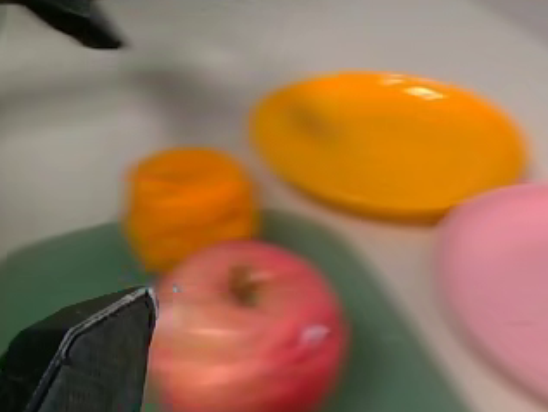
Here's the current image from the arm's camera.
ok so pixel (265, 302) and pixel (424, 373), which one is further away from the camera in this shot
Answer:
The more distant is pixel (424, 373).
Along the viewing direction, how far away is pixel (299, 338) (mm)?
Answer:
252 mm.
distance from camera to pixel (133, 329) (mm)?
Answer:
92 mm from the camera.
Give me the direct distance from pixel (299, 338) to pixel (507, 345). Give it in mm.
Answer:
131 mm or so.
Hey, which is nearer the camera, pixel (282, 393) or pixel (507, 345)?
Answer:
Pixel (282, 393) is nearer the lens.
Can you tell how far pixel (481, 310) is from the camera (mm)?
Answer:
349 mm.
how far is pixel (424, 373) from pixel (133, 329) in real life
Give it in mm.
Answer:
Close to 248 mm.
